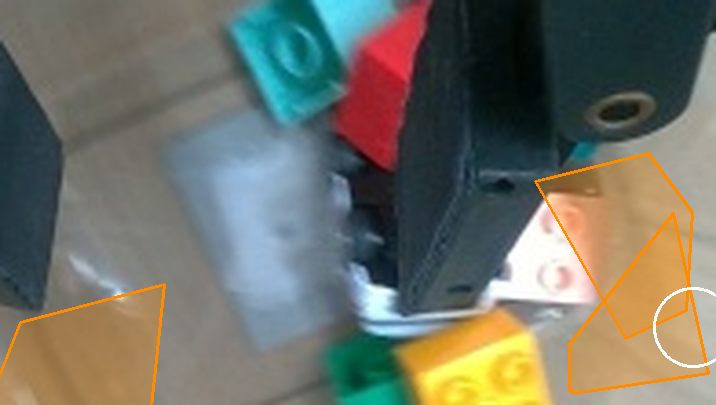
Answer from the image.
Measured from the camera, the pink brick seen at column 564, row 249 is 0.233 meters away.
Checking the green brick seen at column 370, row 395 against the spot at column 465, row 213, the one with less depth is the spot at column 465, row 213.
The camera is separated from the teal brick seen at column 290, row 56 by 0.217 meters.
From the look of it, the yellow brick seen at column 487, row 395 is 0.204 meters from the camera.
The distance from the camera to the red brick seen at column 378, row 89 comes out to 0.201 meters.
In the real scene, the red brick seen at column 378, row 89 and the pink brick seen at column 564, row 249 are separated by 0.076 meters, point to point.
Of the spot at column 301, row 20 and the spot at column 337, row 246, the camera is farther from the spot at column 337, row 246.
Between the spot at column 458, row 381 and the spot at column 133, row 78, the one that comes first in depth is the spot at column 458, row 381.
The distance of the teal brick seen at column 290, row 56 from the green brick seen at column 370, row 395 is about 0.095 meters.
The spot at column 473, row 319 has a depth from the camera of 0.214 meters.
